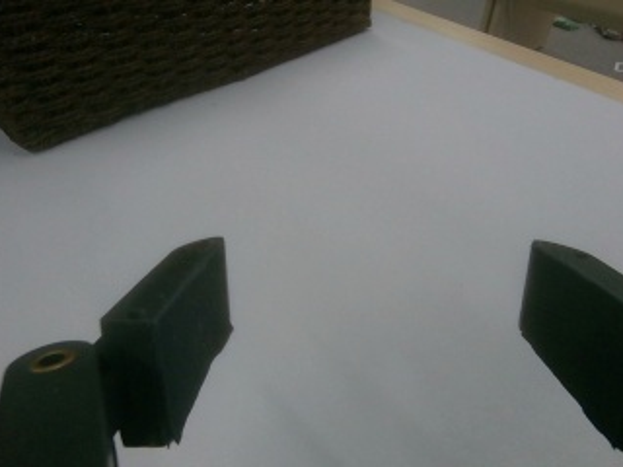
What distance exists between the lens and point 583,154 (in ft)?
1.027

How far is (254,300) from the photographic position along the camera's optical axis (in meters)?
0.230

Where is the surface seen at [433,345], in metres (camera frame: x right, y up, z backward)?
(0.061, -0.056, -0.208)

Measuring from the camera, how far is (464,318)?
218mm

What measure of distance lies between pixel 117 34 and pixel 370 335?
28.4 centimetres

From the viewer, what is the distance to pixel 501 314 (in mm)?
219

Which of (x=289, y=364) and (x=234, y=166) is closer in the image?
(x=289, y=364)

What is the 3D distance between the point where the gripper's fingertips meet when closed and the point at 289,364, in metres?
0.111

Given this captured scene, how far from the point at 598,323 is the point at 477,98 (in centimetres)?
34.6

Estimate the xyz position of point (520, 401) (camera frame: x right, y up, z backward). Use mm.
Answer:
(95, -77, -186)

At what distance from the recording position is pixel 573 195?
0.281 meters

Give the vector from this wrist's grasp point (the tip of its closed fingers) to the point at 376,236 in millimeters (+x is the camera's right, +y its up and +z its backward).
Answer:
(25, 5, -149)

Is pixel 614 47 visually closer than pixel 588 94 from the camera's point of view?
No

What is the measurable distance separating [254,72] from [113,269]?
9.69 inches

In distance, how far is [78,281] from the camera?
24.3cm

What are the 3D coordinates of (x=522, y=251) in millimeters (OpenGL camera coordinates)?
(127, -11, -248)

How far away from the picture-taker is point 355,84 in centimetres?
39.5

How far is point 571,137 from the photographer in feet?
1.082

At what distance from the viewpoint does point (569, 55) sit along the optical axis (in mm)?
1875

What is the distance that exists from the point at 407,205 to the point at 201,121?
0.613 ft

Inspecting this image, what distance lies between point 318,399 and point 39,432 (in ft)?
0.502

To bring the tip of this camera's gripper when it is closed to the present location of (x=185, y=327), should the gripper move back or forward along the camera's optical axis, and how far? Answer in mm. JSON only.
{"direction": "back", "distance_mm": 33}

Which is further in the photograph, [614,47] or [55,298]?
[614,47]

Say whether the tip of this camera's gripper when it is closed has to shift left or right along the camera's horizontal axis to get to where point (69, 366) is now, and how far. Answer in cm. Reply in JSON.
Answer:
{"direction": "left", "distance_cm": 5.1}

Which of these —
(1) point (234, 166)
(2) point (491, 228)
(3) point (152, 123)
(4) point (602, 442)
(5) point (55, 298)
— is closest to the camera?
(4) point (602, 442)

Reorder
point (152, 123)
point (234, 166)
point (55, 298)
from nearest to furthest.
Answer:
point (55, 298) < point (234, 166) < point (152, 123)

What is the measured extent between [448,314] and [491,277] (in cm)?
3.8
